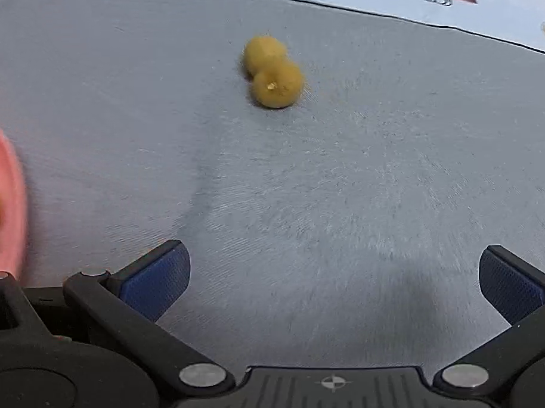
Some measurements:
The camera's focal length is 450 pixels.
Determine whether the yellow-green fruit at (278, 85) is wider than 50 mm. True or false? false
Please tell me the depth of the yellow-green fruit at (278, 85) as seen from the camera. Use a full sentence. The yellow-green fruit at (278, 85) is at a depth of 25 cm.
